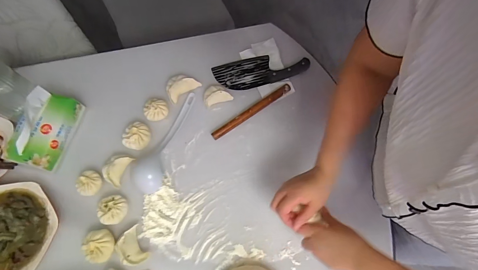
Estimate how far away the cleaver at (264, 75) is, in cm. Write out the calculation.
Endpoints: (217, 81), (308, 58)
Actual span: about 24.3 cm
Span in pixels = sqrt((308 - 217)^2 + (81 - 58)^2) = 94 px
Focal length: about 270 px
Distance = focal length * actual span / span in pixels = 270 * 24.3 / 94 = 69.8 cm
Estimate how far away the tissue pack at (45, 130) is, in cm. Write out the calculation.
Endpoints: (60, 95), (30, 165)
Actual span: about 17.2 cm
Span in pixels = sqrt((60 - 30)^2 + (165 - 95)^2) = 76 px
Distance = focal length * actual span / span in pixels = 270 * 17.2 / 76 = 61.1 cm
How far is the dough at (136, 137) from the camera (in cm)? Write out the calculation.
Endpoints: (121, 136), (151, 135)
Actual span: about 6.9 cm
Span in pixels = sqrt((151 - 121)^2 + (136 - 135)^2) = 30 px
Distance = focal length * actual span / span in pixels = 270 * 6.9 / 30 = 62.1 cm
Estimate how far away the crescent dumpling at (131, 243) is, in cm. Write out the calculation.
Endpoints: (125, 231), (137, 264)
Actual span: about 7.3 cm
Span in pixels = sqrt((137 - 125)^2 + (264 - 231)^2) = 35 px
Distance = focal length * actual span / span in pixels = 270 * 7.3 / 35 = 56.3 cm
